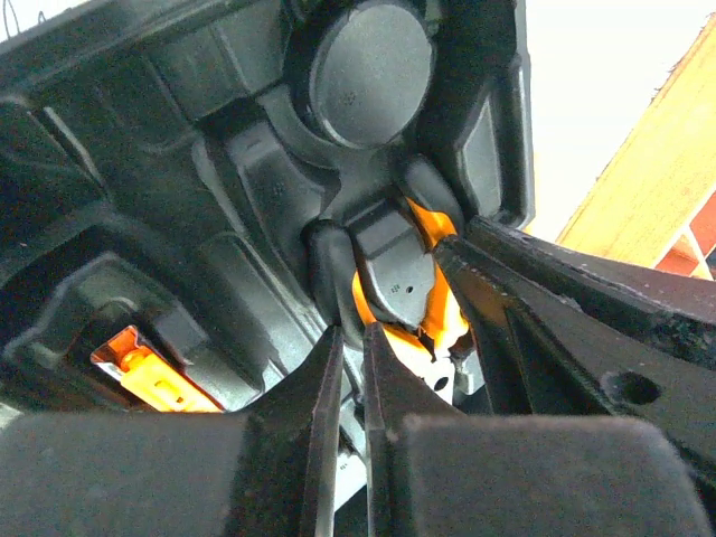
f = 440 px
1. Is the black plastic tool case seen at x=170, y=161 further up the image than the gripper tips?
yes
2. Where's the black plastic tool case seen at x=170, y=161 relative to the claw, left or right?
left
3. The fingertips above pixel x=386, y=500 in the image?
yes
